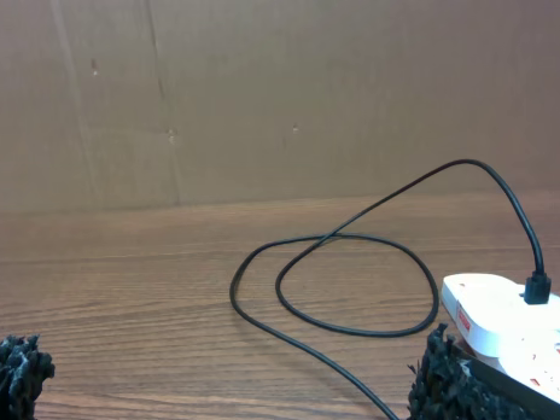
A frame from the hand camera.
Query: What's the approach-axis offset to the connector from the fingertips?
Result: The connector lies ahead of the gripper tips, along the gripper axis, by 15.7 cm.
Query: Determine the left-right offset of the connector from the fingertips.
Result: I need to move sideways to line up with the connector, and the move is 21.5 cm right.
